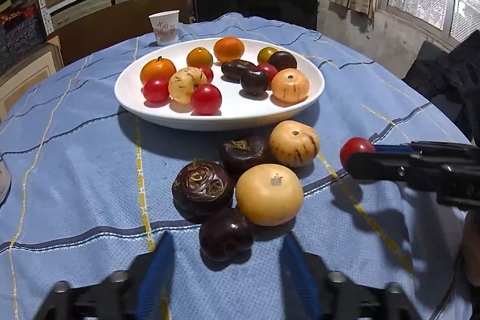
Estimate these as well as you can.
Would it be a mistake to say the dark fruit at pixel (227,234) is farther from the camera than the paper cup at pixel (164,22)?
Yes.
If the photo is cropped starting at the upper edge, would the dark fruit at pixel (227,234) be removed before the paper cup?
No.
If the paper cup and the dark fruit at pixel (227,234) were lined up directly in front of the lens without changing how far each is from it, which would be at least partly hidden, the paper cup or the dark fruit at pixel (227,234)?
The paper cup.
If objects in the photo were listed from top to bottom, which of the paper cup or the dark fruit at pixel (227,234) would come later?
The dark fruit.
